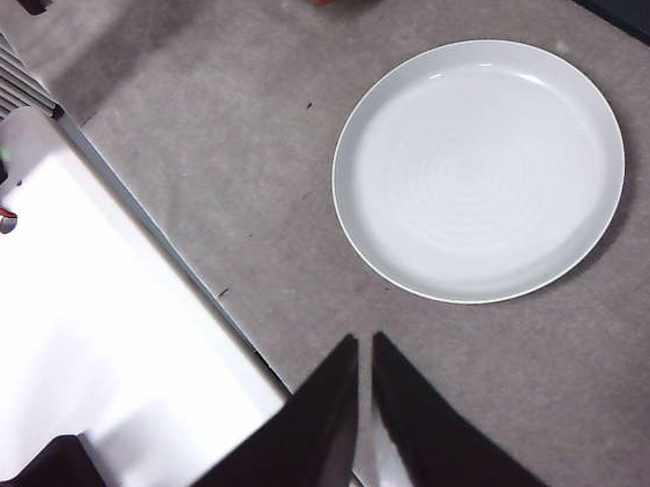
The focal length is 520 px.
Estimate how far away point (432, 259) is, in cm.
33.9
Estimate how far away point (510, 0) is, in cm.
38.9
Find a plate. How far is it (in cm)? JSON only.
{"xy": [376, 112], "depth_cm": 37.9}
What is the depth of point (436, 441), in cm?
7.7
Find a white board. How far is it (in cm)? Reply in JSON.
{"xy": [112, 332], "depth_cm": 38.9}
